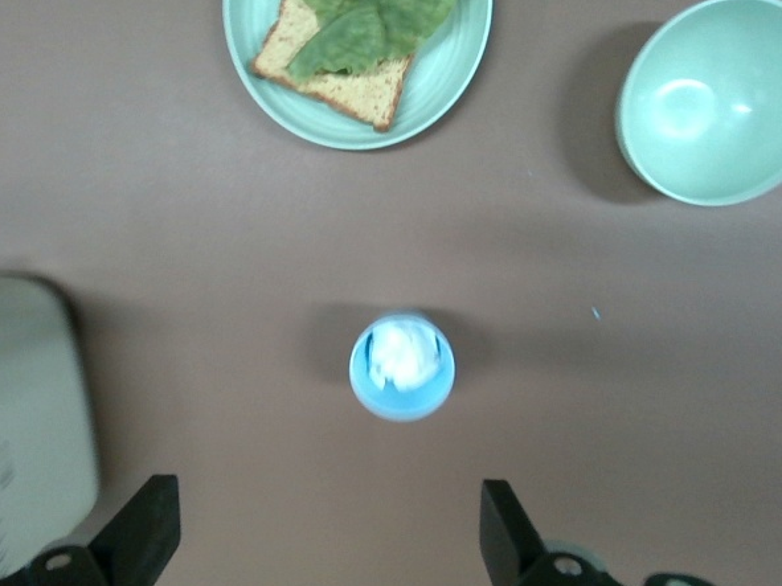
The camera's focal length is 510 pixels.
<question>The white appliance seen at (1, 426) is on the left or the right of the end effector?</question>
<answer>left</answer>
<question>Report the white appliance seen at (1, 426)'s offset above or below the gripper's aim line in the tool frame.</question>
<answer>down by 4.0 centimetres</answer>
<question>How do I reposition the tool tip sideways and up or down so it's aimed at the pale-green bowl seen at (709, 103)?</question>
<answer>right by 27.1 centimetres; up by 19.9 centimetres</answer>
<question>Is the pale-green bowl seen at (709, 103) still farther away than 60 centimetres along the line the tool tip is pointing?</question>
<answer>no</answer>
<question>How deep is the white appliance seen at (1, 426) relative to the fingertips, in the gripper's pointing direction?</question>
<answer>20.7 centimetres</answer>
